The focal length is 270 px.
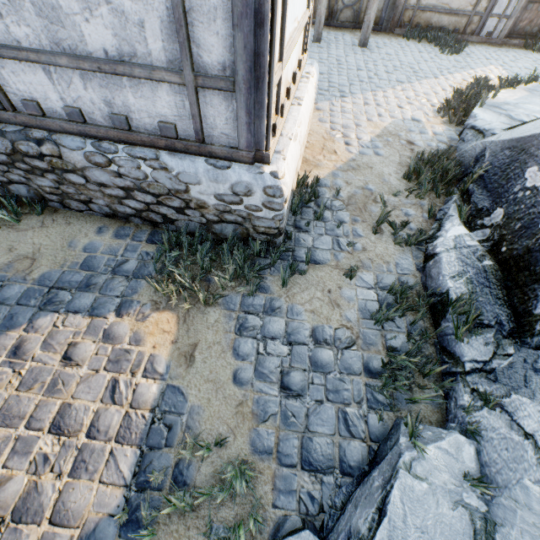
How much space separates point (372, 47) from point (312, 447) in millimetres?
10477

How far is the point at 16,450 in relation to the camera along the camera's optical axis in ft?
6.72

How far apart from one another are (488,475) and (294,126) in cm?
362

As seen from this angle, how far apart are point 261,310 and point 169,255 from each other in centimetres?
131

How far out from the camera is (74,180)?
308 cm

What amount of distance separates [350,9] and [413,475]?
40.1ft

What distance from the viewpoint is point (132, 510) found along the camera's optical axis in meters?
1.89

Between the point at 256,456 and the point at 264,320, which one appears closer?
the point at 256,456

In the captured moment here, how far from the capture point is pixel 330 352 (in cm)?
262

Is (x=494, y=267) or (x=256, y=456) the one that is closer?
(x=256, y=456)

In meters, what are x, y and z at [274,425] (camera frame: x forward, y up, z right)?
(2.23, -1.29, 0.04)

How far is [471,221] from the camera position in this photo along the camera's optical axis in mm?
3635

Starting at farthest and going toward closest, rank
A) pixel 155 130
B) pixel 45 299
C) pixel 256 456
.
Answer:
pixel 45 299 > pixel 155 130 > pixel 256 456

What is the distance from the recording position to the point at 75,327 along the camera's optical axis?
2.62 meters

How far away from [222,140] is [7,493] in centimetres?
319

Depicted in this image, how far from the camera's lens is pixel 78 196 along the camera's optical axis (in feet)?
10.8

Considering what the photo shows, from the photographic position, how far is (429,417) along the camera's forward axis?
233cm

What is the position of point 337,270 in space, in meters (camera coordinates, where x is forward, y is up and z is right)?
(3.20, 0.00, 0.80)

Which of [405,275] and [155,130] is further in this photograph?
[405,275]

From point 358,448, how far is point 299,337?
100 cm

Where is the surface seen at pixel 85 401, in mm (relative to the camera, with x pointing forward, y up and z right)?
(2264, -1100, -1546)

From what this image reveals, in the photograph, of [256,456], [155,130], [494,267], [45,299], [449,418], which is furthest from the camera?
[494,267]

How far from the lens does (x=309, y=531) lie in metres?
1.74
